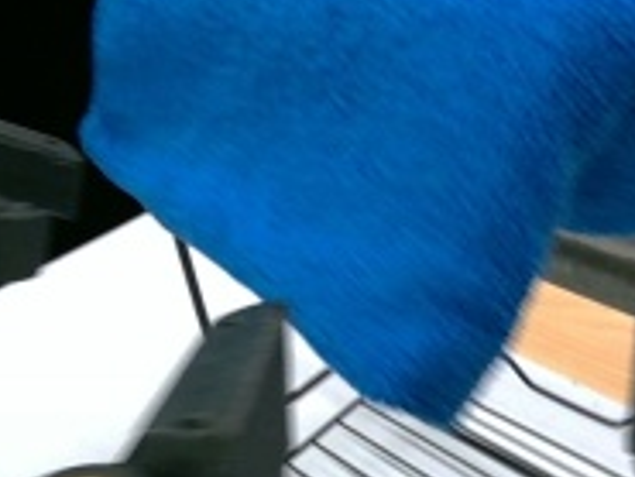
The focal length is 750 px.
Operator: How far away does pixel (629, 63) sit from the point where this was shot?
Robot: roughly 125 millimetres
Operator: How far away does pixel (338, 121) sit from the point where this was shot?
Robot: roughly 167 millimetres
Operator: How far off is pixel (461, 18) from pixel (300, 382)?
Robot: roughly 342 millimetres
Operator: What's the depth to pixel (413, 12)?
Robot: roughly 151 millimetres
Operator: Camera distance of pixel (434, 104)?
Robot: roughly 149 millimetres
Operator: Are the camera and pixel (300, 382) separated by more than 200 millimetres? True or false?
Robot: true
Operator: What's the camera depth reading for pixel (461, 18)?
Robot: roughly 143 millimetres
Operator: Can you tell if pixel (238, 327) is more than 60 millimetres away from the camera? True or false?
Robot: true
